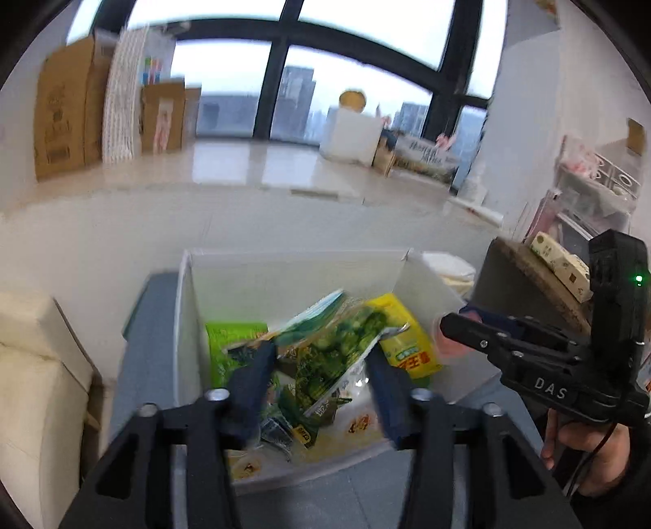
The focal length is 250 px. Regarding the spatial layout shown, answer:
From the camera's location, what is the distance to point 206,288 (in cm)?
24.9

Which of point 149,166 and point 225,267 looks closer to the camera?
point 225,267

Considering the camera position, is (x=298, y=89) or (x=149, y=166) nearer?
(x=149, y=166)

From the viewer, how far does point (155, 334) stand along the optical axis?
0.871 ft

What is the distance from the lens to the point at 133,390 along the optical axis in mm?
198

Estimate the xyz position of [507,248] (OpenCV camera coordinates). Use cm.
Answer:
(53.2, -9.6, 56.7)

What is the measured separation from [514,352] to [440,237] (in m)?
0.505

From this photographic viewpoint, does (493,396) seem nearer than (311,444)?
No

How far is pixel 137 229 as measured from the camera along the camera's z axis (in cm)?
35.5

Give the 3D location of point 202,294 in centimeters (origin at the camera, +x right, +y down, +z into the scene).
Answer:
(-12.9, 1.4, 25.2)

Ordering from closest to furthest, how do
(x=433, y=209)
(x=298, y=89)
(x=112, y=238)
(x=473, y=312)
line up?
(x=473, y=312)
(x=112, y=238)
(x=433, y=209)
(x=298, y=89)

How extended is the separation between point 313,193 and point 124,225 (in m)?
0.354

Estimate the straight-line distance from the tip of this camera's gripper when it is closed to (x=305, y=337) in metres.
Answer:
0.011

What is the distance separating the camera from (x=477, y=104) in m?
0.666

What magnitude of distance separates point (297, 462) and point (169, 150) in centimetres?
74.9

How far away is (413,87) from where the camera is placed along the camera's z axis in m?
0.776

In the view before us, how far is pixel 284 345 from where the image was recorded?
0.134 meters

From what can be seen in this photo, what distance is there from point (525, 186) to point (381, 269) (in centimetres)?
66.4

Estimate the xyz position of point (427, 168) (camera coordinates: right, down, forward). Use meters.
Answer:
(0.368, -0.393, 0.751)

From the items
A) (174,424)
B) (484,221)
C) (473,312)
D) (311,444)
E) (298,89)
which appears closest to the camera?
(174,424)

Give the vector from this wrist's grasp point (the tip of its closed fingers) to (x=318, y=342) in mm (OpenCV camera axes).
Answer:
(-1, -2, 0)

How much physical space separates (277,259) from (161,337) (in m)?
0.182

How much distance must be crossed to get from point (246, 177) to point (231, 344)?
0.306 m

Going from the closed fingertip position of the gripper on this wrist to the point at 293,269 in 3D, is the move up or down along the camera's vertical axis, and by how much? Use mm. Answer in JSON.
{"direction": "up", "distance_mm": 48}

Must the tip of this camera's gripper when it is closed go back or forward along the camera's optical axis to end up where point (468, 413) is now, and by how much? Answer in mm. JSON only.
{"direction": "back", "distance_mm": 64}

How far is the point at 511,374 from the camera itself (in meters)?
0.096

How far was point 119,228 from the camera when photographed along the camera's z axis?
340 mm
